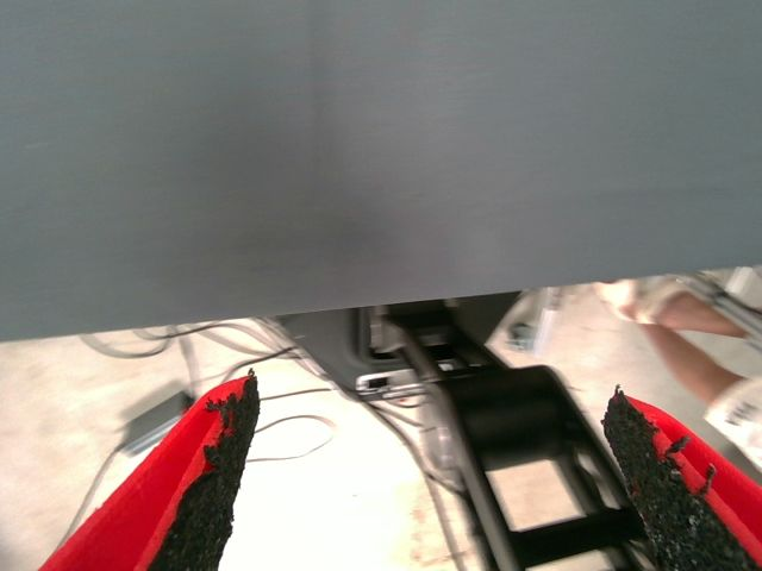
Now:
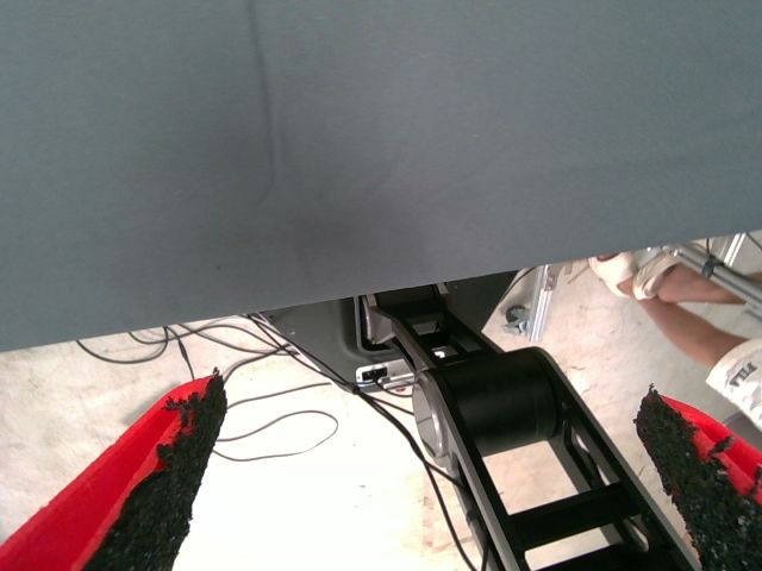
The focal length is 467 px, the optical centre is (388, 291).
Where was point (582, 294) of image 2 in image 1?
[585, 315]
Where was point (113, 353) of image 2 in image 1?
[114, 347]
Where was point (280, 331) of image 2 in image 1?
[285, 334]
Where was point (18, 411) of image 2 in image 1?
[16, 398]
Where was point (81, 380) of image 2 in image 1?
[82, 371]
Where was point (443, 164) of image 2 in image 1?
[480, 182]
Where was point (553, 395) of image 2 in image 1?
[558, 414]
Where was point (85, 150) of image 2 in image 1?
[141, 148]
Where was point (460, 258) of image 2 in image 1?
[487, 274]
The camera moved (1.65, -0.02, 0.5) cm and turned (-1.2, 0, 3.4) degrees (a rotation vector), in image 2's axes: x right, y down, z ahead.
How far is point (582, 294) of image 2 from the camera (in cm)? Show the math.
Same point in image 1: (585, 315)
Lens distortion: small
Corrected for the turn = (585, 315) rotated by (1.2, 0, -3.4) degrees = (586, 293)
Disparity in x = 586 − 582 = 4 px, too small to triangulate
Estimated depth ≈ 162.6 cm
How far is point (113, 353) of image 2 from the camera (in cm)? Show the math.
Same point in image 1: (114, 347)
Lens distortion: small
Corrected for the turn = (114, 347) rotated by (1.2, 0, -3.4) degrees = (118, 353)
Disparity in x = 118 − 113 = 5 px, too small to triangulate
Estimated depth ≈ 124.1 cm
